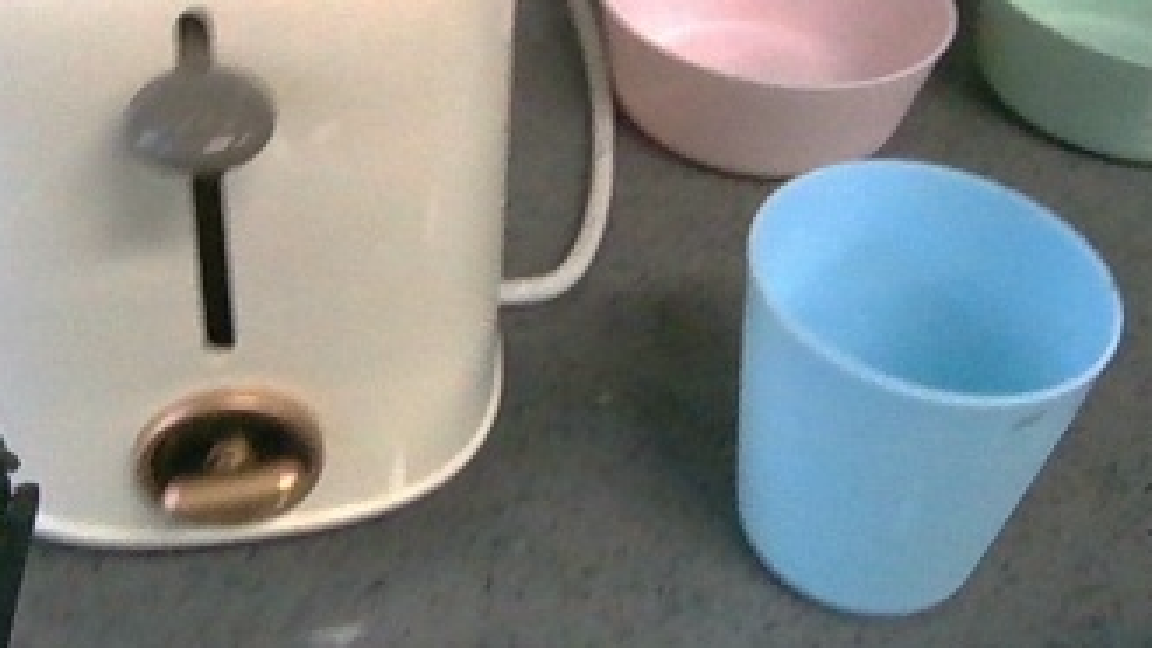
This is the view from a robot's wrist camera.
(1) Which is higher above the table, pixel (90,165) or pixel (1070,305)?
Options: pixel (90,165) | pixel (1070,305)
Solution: pixel (90,165)
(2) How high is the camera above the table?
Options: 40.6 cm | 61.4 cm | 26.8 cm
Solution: 26.8 cm
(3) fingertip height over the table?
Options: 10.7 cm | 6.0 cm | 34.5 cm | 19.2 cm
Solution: 19.2 cm
